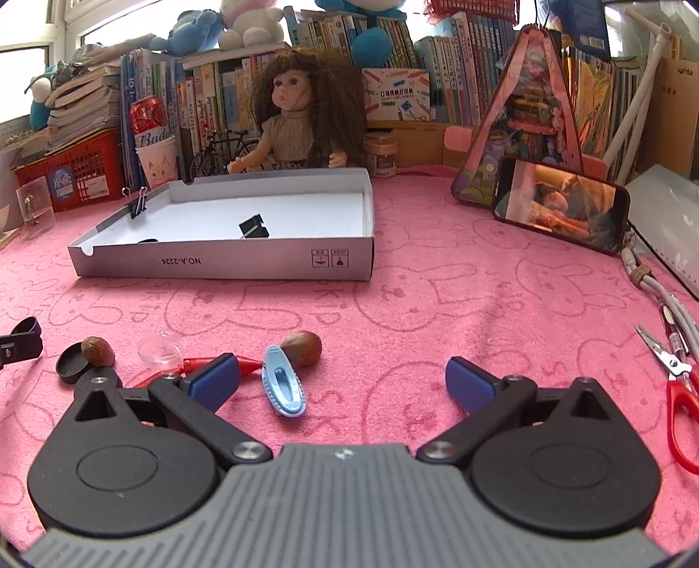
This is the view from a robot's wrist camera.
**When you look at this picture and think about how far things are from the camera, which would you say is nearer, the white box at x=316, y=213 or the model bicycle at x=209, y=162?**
the white box

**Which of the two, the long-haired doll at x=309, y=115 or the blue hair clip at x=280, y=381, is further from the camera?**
the long-haired doll

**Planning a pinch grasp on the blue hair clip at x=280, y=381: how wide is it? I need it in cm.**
1.7 centimeters

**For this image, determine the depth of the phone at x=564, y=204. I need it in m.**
0.302 meters

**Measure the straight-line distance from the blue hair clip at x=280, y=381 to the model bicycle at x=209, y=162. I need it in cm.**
52.6 centimeters

